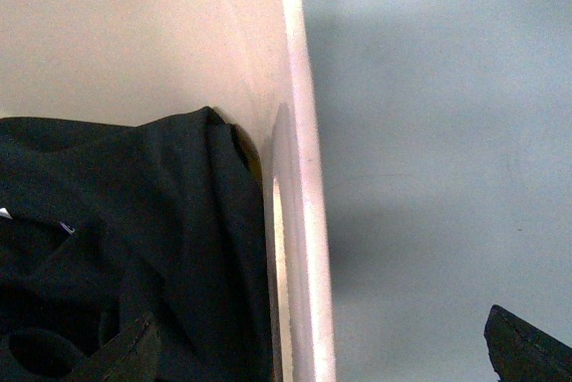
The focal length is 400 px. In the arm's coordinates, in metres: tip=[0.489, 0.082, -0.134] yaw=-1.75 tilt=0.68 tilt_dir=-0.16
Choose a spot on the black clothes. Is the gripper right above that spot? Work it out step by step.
Black clothes: pixel (107, 215)
Going straight down, the gripper lands at: (310, 319)
Error right in the picture ~ -0.097 m
Error up in the picture ~ 0.042 m
Picture right, in the arm's axes = (cos(yaw), sin(yaw)) = (cos(-1.75), sin(-1.75)) = (-0.178, -0.984)
Picture up, in the arm's axes = (-sin(yaw), cos(yaw)) = (0.984, -0.178)
Move = error right * picture right + error up * picture up = -0.097 * (-0.178, -0.984) + 0.042 * (0.984, -0.178) = (0.059, 0.088) m
Goal = tip + move = (0.489, 0.082) + (0.059, 0.088) = (0.548, 0.170) m
Length of the move = sqrt(0.059**2 + 0.088**2) = 0.106 m
Lined up (within 0.02 m)? 0.106 >= 0.02, so no
